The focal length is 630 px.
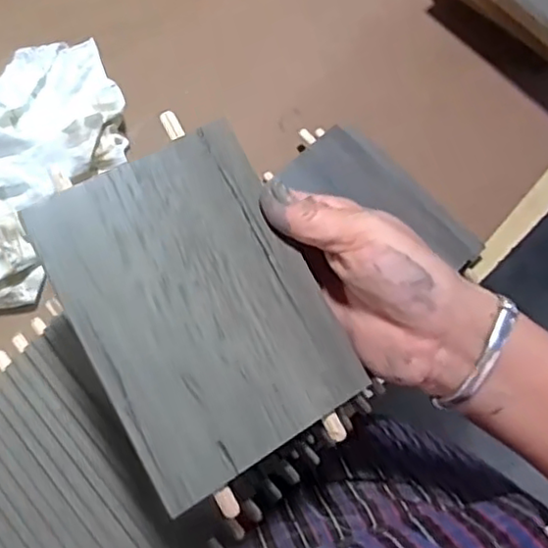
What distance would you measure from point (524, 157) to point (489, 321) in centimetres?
34.7

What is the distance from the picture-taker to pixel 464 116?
1.974 feet

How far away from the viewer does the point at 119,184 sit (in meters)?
0.293

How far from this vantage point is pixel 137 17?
0.580 m

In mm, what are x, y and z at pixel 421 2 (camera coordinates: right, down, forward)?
(143, -272, 615)

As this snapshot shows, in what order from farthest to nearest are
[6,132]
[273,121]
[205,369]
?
[273,121] → [6,132] → [205,369]

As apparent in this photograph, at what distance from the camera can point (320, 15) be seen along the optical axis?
602 millimetres

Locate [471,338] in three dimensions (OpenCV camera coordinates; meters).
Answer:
(0.088, 0.027, 0.310)

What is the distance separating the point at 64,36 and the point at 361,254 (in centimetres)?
42.2

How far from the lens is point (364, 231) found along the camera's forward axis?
30.5 cm

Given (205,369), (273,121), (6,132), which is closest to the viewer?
(205,369)

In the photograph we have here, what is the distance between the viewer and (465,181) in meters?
0.598

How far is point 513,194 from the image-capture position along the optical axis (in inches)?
23.74

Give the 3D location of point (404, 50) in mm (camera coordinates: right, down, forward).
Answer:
(124, -221, 607)

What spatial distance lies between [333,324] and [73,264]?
0.131 m

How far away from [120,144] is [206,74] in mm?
139

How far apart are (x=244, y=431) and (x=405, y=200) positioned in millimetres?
300

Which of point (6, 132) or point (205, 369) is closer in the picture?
point (205, 369)

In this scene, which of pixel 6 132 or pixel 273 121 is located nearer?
pixel 6 132

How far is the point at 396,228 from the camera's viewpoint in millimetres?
307

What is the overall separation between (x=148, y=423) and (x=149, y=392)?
0.044 feet

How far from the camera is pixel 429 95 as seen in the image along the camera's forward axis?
60.1cm
